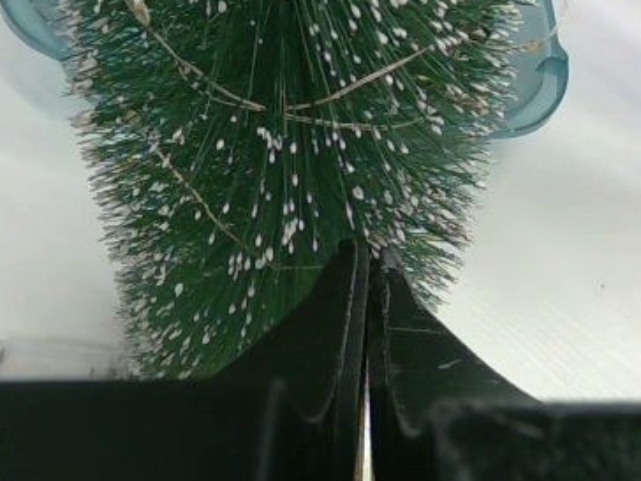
- the spot at pixel (622, 307) depth value: 46.3 centimetres
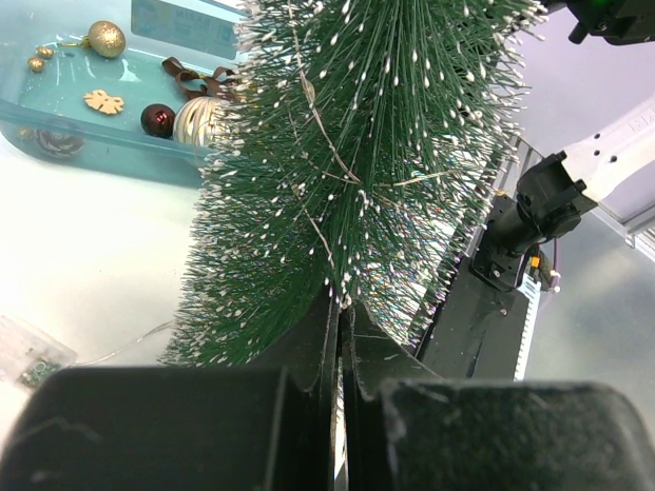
- the spot at pixel (642, 384) depth value: 57.6 centimetres
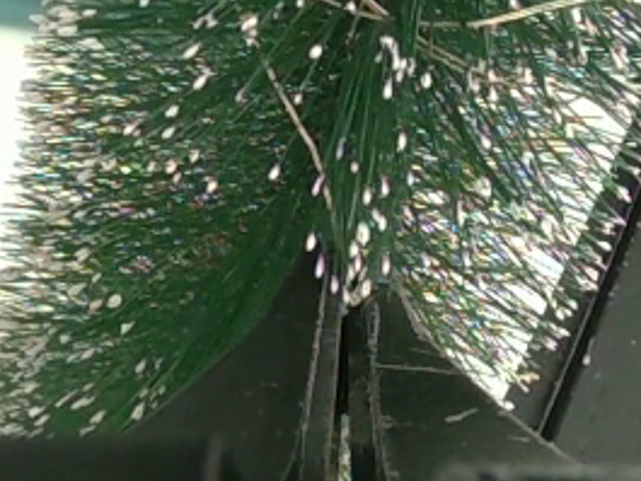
- the spot at pixel (68, 383) depth value: 16.6 centimetres
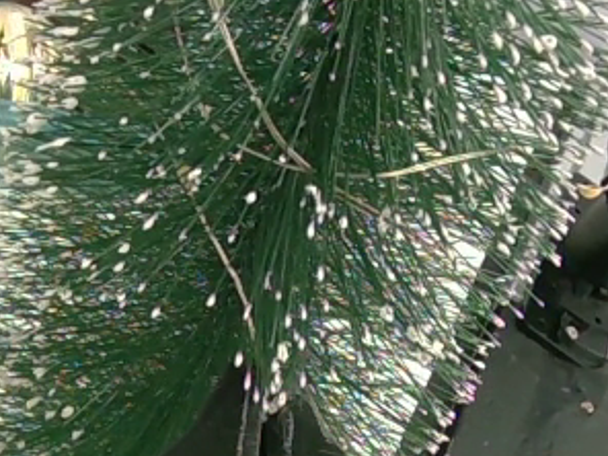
- the spot at pixel (72, 307) depth value: 15.4 centimetres
